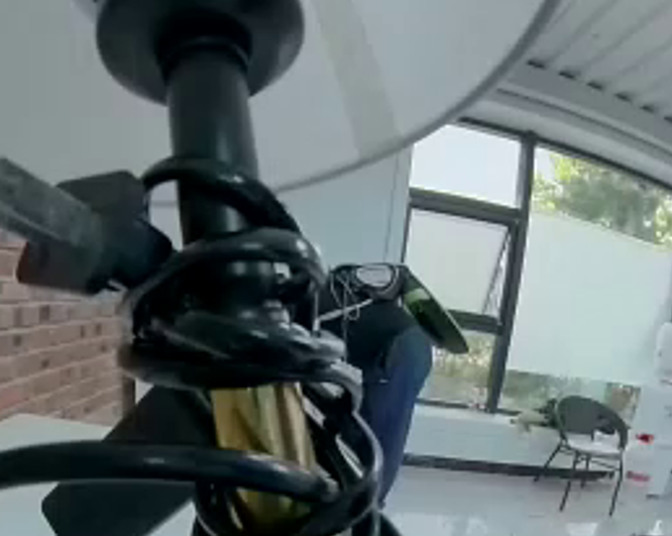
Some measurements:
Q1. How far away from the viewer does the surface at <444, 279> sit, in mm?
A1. The camera is 2858 mm from the surface at <444, 279>.

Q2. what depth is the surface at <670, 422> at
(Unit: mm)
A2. 2282 mm.

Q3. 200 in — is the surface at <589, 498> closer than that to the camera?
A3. Yes.

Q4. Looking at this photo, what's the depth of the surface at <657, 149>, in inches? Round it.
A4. The surface at <657, 149> sits about 106 in away.

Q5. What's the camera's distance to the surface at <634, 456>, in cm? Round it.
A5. About 222 cm from the camera.

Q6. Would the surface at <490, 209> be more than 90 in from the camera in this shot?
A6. Yes.

